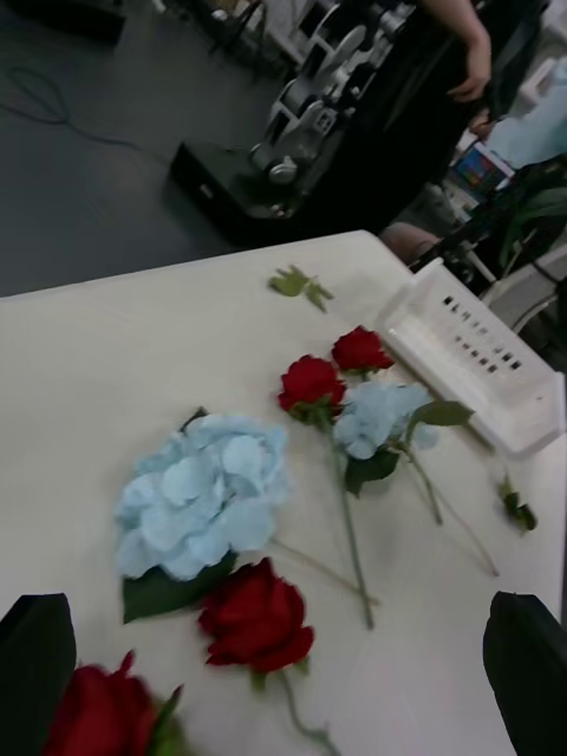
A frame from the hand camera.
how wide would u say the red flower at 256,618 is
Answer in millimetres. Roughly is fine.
76

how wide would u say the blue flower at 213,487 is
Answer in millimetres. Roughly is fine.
138

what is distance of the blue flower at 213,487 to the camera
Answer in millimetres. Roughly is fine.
361

